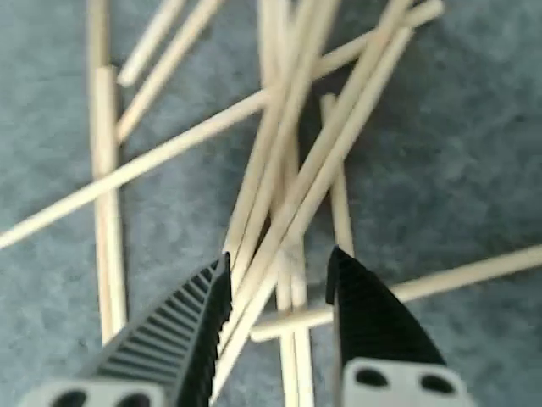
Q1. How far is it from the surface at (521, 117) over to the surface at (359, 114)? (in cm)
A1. The distance is about 5.7 centimetres.

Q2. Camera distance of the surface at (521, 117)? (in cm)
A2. Approximately 13.7 centimetres.

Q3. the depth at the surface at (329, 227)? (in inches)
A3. 6.4 inches.

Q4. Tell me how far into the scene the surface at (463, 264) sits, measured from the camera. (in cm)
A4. Approximately 14.4 centimetres.

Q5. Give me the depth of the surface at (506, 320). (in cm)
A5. I'd say 13.9 centimetres.

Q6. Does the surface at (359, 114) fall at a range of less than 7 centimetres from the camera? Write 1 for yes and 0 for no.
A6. 0

